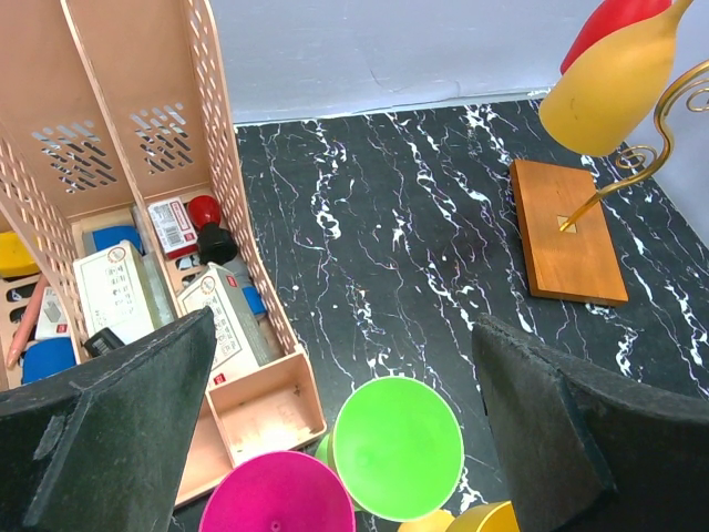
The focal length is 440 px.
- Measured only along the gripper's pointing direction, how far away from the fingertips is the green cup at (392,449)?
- Approx. 2.4 centimeters.
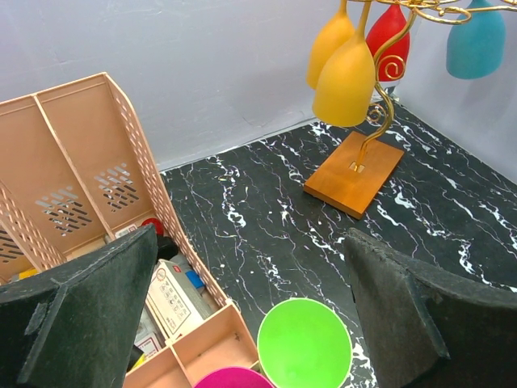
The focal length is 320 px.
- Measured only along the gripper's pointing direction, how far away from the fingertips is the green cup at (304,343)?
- Approx. 1.3 centimeters.
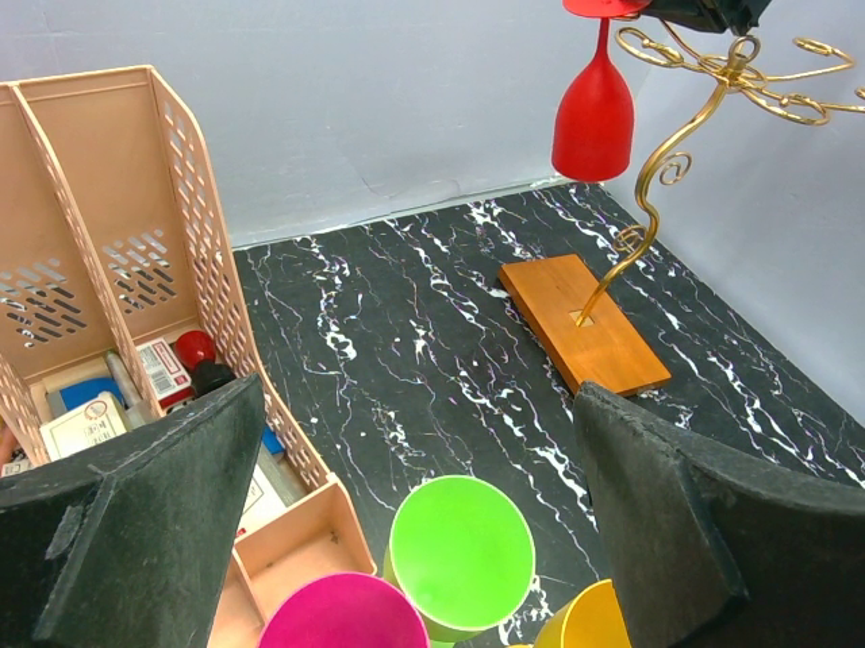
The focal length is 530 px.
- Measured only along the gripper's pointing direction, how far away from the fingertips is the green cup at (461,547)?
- Approx. 2.2 centimeters.
